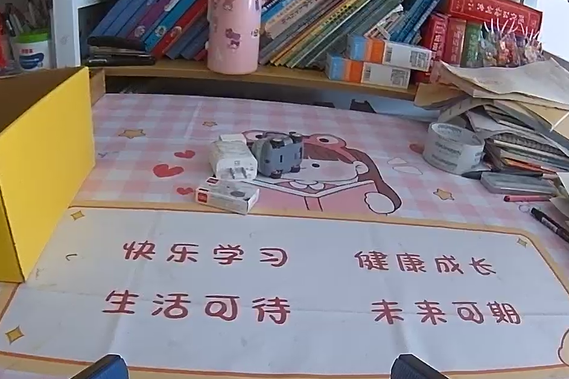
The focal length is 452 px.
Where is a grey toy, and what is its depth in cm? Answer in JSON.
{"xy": [277, 153], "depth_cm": 47.9}
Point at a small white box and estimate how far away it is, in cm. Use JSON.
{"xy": [227, 196], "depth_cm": 42.4}
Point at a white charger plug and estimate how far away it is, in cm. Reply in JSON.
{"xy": [233, 160], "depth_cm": 46.6}
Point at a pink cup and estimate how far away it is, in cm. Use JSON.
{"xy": [234, 27], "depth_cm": 65.8}
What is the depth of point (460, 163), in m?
0.544
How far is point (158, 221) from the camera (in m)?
0.406
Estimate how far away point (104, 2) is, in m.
0.739
